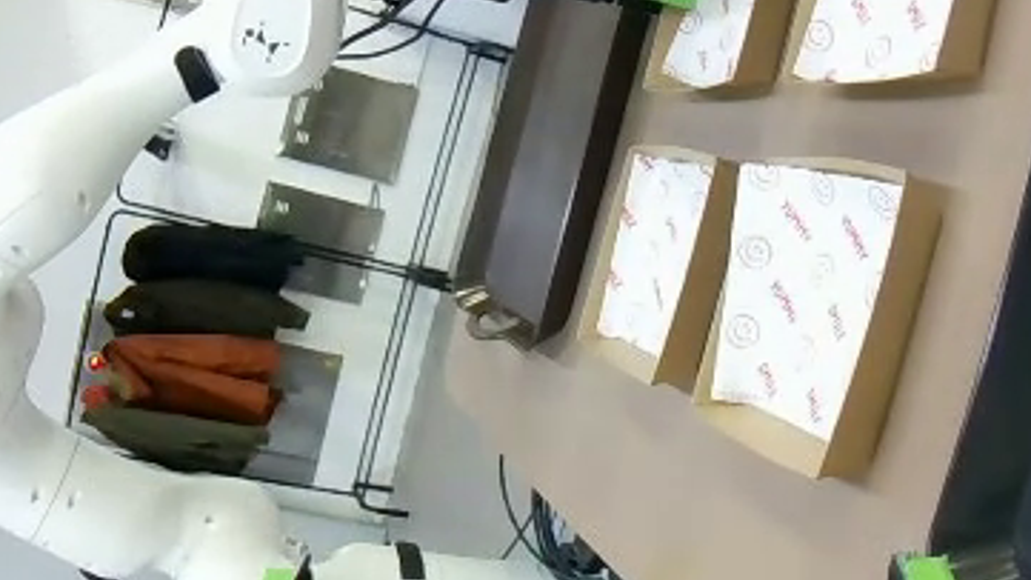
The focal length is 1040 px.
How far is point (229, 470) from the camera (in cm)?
394.4
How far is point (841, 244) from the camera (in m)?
0.50
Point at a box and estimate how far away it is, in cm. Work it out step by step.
Location: (778, 272)
Edges: (783, 465), (846, 160)
Size in pixels = sqrt((846 - 783)^2 + (465 - 160)^2) = 311 px
Real size ≈ 15.5 cm
Distance from the camera = focal length * real size / size in pixels = 1040 * 15.5 / 311 = 51.8 cm
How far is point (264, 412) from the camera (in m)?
3.87
